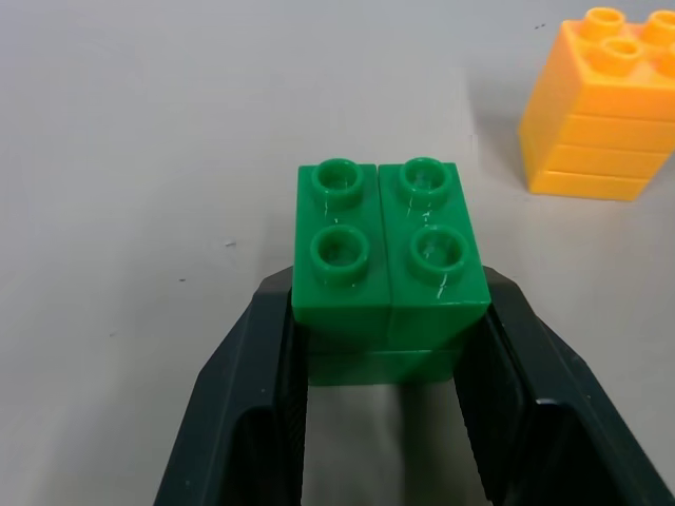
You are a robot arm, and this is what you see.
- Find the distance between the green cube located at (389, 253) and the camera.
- 7.4 cm
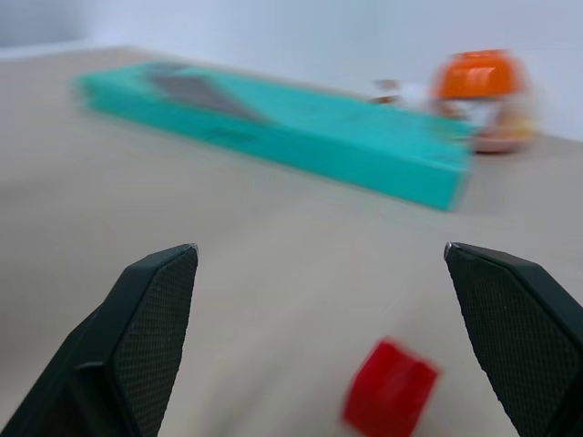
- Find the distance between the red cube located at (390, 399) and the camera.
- 14.4 cm
